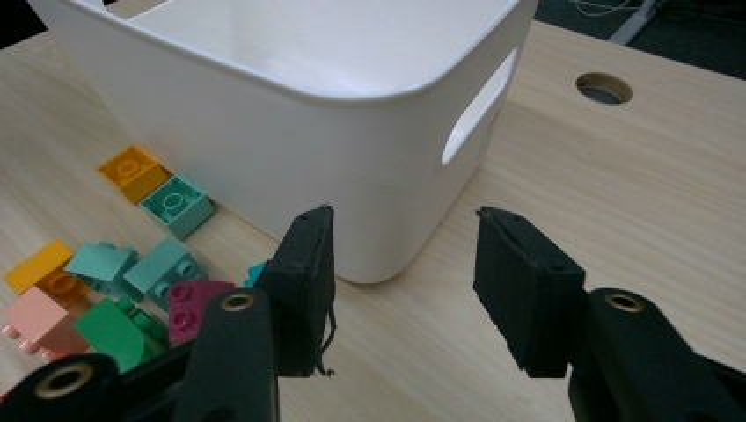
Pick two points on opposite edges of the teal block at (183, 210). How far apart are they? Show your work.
Actual size: about 3.7 cm
Edge pixels: (161, 188), (198, 225)
Size in the image = sqrt((198 - 161)^2 + (225 - 188)^2) = 52 px
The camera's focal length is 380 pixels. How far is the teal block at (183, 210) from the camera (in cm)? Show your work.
Distance from the camera = focal length * actual size / size in the image = 380 * 3.7 / 52 = 27.0 cm
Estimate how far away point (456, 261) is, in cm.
24.6
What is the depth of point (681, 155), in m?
0.299
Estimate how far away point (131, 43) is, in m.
0.159
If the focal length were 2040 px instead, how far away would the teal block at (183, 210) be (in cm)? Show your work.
Distance from the camera = focal length * actual size / size in the image = 2040 * 3.7 / 52 = 145.2 cm
